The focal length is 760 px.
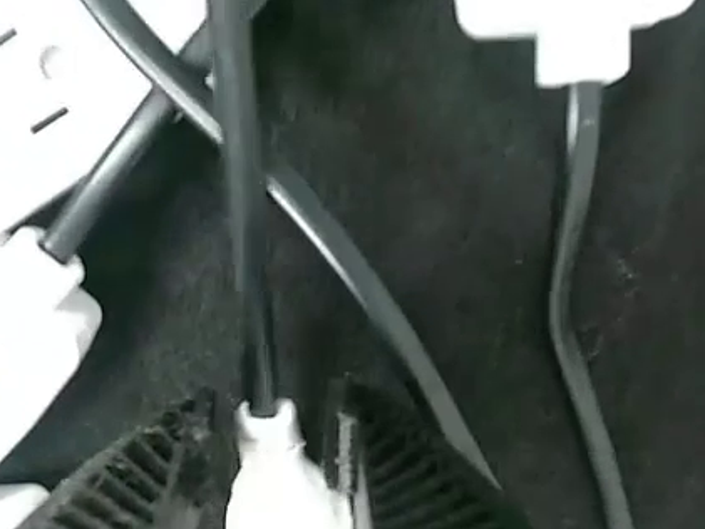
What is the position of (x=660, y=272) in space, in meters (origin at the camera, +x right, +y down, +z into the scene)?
(0.055, 0.002, 0.142)

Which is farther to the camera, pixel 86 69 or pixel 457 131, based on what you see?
pixel 457 131

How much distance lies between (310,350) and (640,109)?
0.069m

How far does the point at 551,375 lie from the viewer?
0.146 meters

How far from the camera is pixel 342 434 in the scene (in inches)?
4.81

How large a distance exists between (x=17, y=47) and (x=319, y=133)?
49mm

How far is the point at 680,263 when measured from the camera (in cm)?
14.2

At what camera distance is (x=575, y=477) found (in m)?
0.152

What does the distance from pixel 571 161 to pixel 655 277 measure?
0.028 meters

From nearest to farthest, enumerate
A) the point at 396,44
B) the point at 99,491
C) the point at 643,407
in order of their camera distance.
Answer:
the point at 99,491, the point at 396,44, the point at 643,407

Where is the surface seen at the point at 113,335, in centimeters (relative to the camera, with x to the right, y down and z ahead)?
(-4.4, 1.3, 13.5)

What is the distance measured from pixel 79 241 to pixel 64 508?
40 millimetres

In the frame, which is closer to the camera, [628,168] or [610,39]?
[610,39]

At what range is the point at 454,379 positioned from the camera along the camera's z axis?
0.144 meters

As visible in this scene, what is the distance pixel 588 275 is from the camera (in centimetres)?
14.1

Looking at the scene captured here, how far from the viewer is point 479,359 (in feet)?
0.471

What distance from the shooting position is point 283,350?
0.139 metres

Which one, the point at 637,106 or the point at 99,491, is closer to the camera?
the point at 99,491

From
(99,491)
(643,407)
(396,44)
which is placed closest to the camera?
(99,491)

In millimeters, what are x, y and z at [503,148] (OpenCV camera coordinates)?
(25, -20, 133)

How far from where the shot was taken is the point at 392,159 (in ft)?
0.433

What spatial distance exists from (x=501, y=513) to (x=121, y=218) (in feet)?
0.256
